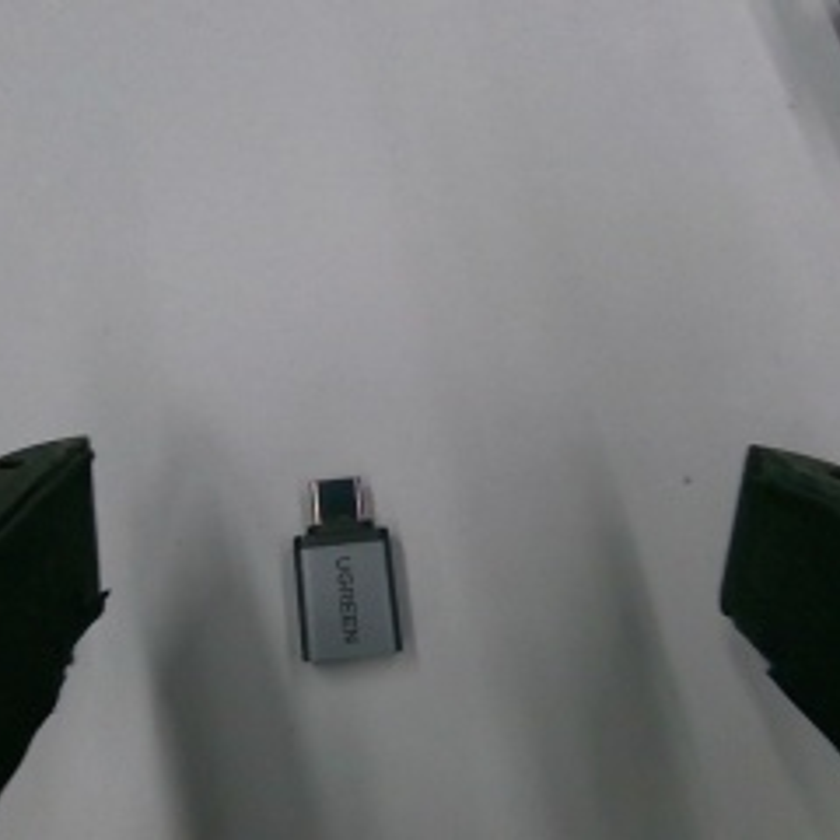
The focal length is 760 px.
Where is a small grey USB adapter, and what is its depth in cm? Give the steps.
Location: (344, 551)
Opposite edges: (336, 479), (352, 657)
Size in the image = sqrt((352 - 336)^2 + (657 - 479)^2) = 179 px
Physical size: about 2.7 cm
Depth = focal length * physical size / size in the image = 760 * 2.7 / 179 = 11.5 cm
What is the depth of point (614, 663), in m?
0.113
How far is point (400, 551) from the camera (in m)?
0.118
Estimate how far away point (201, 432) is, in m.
0.124
